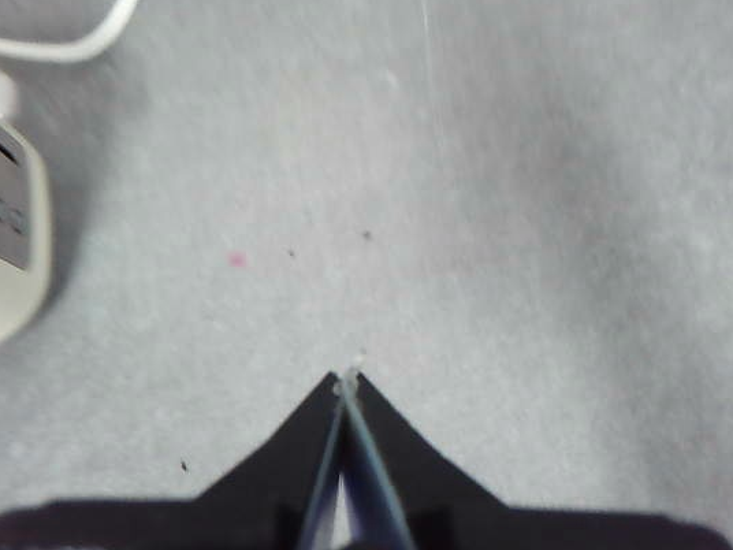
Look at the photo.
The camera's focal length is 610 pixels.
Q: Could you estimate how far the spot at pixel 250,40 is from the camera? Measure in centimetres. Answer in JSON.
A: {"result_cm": 45.0}
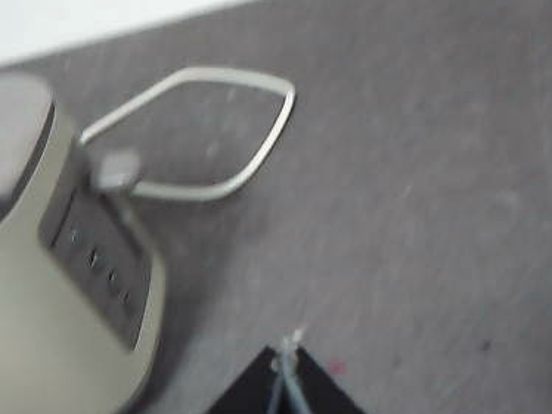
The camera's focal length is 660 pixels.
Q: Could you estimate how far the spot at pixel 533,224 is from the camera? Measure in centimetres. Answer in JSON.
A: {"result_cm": 43.1}
